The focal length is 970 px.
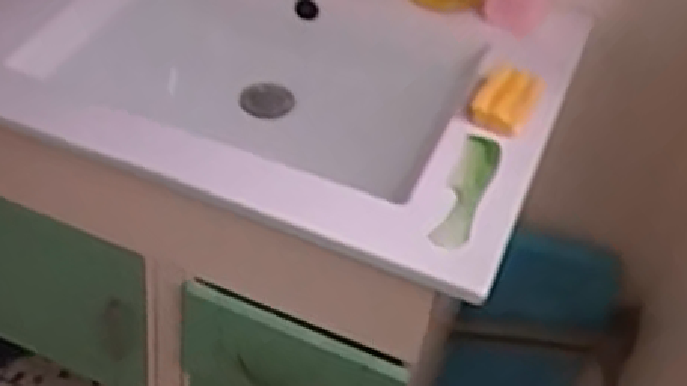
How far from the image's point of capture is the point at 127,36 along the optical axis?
1036 millimetres

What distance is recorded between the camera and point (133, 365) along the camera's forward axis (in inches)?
43.87

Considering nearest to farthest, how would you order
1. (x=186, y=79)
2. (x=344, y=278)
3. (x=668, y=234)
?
(x=344, y=278) → (x=186, y=79) → (x=668, y=234)

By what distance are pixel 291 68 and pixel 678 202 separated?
511 millimetres

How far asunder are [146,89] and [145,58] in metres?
0.041

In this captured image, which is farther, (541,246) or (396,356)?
(541,246)

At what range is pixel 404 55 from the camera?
3.860 feet

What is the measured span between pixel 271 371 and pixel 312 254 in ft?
0.550

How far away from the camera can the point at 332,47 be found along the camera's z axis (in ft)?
3.786

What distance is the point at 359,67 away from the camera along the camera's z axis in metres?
1.173

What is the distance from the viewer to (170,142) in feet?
2.976

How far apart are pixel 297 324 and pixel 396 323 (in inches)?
4.08

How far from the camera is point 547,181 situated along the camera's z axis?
1.359 metres

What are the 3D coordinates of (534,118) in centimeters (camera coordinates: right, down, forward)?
(18.4, -7.3, 96.8)

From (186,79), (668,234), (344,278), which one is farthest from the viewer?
(668,234)

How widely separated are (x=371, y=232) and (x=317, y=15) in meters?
0.375

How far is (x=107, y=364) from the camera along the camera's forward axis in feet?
3.733

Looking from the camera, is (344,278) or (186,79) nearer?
(344,278)

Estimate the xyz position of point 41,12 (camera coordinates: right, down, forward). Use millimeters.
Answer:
(-322, -192, 997)

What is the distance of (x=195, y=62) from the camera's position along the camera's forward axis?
109.6 cm

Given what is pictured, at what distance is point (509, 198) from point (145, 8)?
445mm

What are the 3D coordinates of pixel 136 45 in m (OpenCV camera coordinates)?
(-0.229, -0.162, 1.042)

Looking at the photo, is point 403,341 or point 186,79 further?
point 186,79
